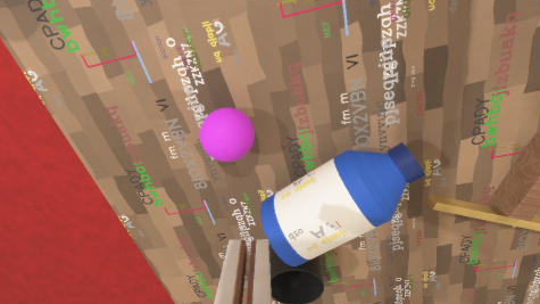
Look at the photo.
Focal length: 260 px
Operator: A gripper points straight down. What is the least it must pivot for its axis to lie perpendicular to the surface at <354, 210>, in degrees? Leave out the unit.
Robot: 20
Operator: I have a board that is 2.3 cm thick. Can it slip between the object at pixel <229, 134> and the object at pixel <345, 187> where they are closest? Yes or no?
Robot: Yes.
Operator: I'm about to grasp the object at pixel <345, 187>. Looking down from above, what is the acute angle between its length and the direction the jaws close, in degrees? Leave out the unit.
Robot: 37
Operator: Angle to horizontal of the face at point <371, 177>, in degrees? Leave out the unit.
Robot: 57
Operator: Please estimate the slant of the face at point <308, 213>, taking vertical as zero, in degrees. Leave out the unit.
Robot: 46
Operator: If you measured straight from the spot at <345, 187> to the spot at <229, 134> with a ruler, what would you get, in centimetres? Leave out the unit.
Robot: 9.3
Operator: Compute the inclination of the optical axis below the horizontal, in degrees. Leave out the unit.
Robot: 59
